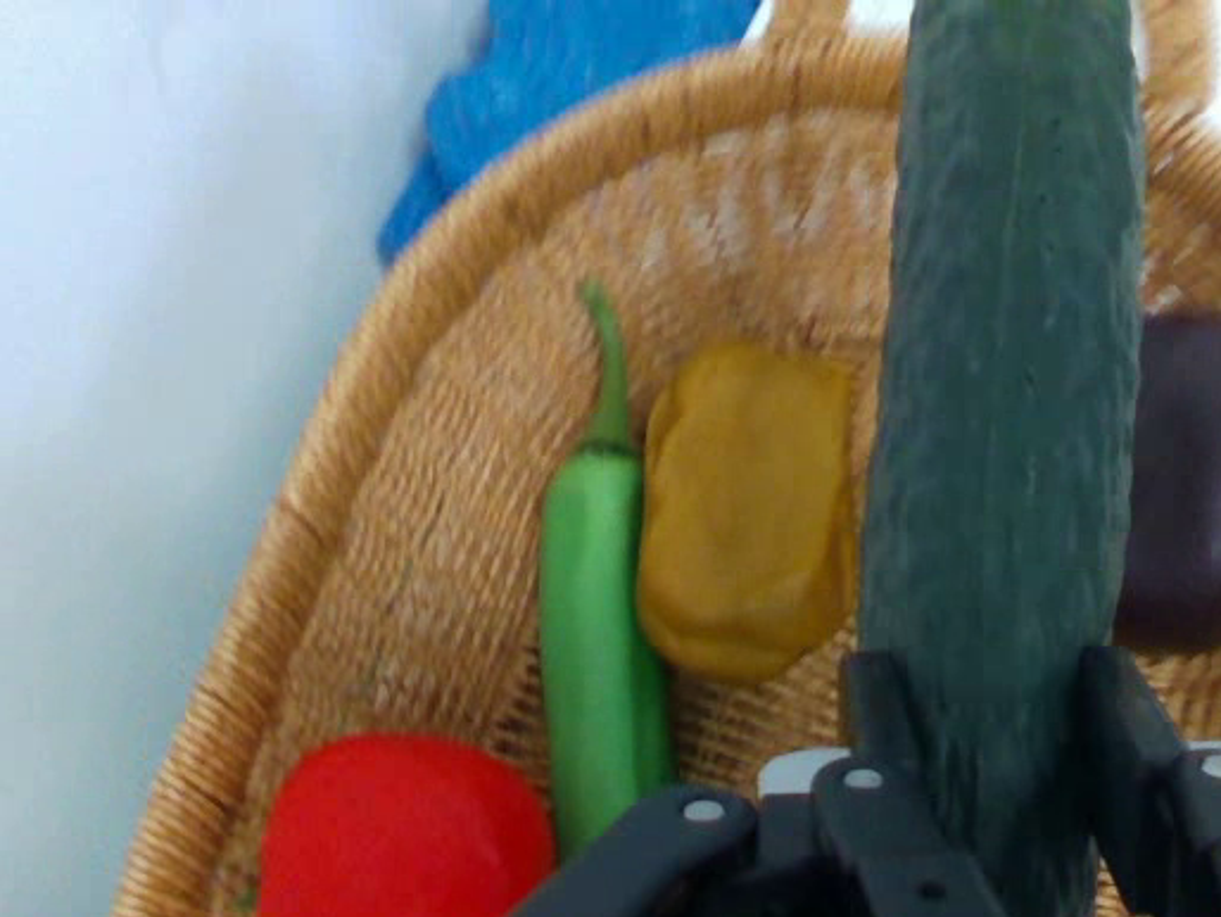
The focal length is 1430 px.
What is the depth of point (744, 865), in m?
0.13
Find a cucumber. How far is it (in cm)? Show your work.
Position in the image: (1010, 355)
Opposite edges: (872, 457), (1128, 479)
Size in the image = √((1128 - 872)² + (479 - 457)²) = 257 px
Actual size ≈ 3.2 cm
Distance = focal length × actual size / size in the image = 1430 × 3.2 / 257 = 17.8 cm
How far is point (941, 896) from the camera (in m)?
0.11
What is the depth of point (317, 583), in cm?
35.4
